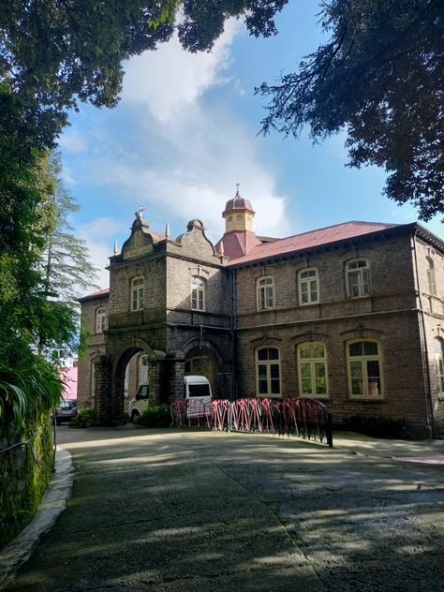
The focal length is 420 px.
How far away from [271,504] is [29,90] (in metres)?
8.66

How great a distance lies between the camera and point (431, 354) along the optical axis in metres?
15.8

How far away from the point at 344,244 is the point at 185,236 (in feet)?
24.3

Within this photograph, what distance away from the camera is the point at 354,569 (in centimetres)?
329

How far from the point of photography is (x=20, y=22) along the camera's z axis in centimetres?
769

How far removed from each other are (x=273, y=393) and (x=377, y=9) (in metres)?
15.7

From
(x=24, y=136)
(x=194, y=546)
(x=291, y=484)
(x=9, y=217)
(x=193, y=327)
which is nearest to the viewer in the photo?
(x=194, y=546)

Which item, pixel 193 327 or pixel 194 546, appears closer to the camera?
pixel 194 546

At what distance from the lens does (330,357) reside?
57.6ft

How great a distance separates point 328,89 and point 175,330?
13.0 m

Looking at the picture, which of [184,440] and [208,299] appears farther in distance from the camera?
[208,299]

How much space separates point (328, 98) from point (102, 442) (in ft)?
35.7

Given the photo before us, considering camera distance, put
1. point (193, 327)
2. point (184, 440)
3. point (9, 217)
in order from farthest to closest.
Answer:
point (193, 327)
point (184, 440)
point (9, 217)

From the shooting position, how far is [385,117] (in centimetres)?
788

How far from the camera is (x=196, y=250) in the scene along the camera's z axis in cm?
2053

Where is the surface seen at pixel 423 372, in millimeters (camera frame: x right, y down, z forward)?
(7242, 2739, 15055)

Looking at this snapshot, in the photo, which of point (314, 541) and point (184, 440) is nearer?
point (314, 541)

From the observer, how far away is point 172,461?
317 inches

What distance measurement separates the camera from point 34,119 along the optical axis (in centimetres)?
893

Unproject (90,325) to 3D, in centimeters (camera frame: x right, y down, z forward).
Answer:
(-881, 197, 2808)

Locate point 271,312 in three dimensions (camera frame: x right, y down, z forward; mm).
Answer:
(2313, 771, 19734)

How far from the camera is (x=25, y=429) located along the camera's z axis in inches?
178

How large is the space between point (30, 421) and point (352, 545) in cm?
356
